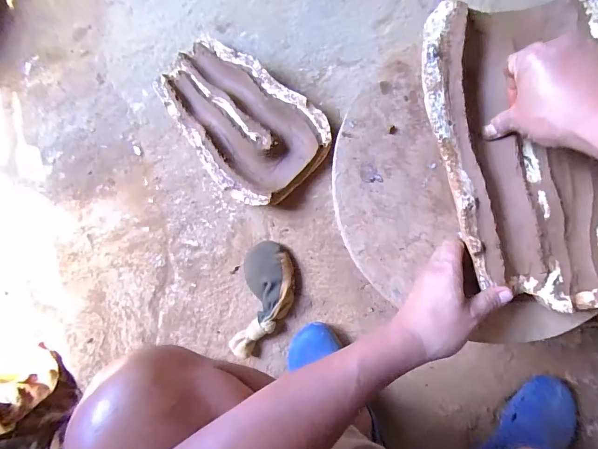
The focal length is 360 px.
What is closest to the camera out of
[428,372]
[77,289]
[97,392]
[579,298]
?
[97,392]

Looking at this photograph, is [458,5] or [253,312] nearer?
[458,5]

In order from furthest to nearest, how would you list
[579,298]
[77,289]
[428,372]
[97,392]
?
1. [77,289]
2. [428,372]
3. [579,298]
4. [97,392]

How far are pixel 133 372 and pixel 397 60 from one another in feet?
1.497

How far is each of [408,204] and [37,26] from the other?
2.821 feet

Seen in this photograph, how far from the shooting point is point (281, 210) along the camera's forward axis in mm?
727

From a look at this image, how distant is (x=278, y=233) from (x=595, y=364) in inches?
26.20

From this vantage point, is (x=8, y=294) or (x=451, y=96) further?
(x=8, y=294)

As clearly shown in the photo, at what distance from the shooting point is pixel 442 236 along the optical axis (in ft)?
1.405

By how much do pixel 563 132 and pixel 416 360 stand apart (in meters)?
0.239

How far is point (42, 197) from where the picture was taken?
0.760 metres

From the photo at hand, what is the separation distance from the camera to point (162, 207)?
0.746 m

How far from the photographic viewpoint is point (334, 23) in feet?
2.422

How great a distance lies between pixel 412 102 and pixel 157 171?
0.533 meters

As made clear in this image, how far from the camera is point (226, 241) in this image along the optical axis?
73.1 cm

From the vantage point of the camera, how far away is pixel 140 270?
74.2cm

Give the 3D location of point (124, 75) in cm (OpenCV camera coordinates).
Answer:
(-36.1, -31.1, 76.9)

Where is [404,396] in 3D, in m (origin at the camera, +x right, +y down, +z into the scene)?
(0.205, 0.330, 0.671)

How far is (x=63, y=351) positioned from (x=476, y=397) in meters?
0.809

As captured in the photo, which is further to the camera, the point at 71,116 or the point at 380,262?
the point at 71,116

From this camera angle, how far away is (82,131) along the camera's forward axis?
0.763 m

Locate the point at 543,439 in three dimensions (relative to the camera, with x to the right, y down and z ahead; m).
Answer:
(0.430, 0.377, 0.593)

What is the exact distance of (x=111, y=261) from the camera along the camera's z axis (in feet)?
2.446
